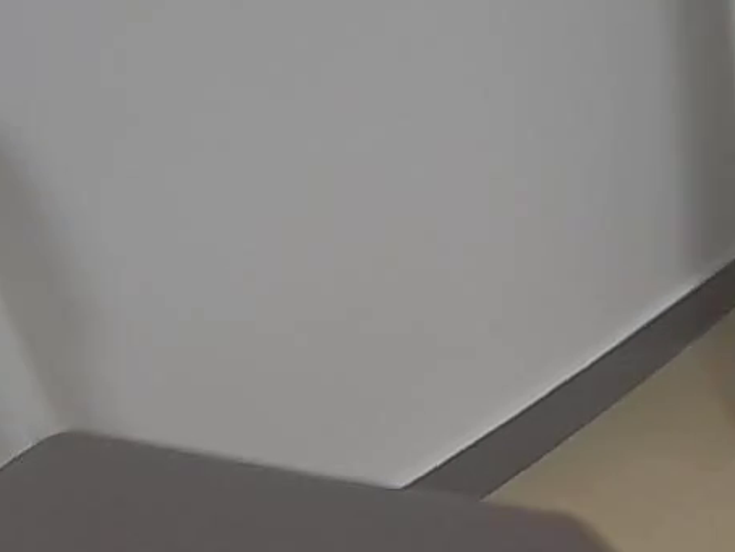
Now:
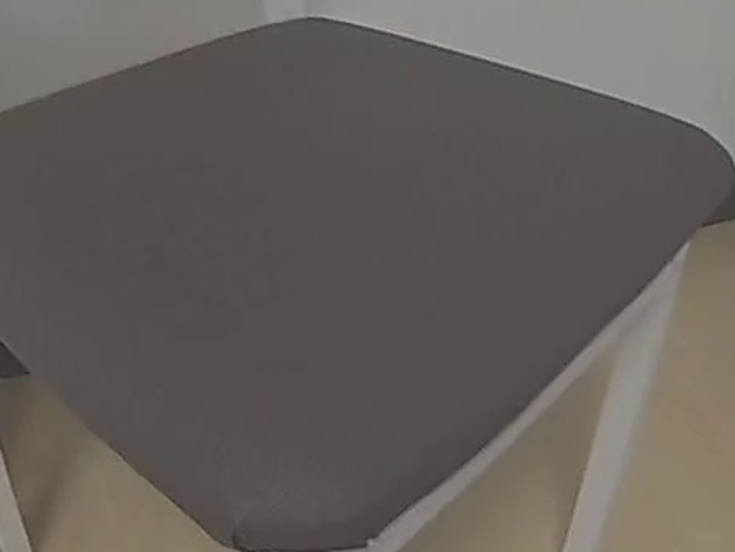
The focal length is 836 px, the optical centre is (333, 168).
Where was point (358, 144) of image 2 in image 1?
out of view
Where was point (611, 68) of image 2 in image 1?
[447, 309]
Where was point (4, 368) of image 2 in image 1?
out of view
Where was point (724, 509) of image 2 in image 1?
out of view
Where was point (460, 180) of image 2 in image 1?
out of view
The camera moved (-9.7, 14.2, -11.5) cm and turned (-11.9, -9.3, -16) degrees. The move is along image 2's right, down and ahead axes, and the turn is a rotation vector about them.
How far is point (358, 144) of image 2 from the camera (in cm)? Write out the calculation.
In image 1: out of view, so can't triangulate
Estimated depth ≈ 46.2 cm
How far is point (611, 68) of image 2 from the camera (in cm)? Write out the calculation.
In image 1: (447, 309)
Lens distortion: too large to triangulate
Estimated depth ≈ 101.0 cm
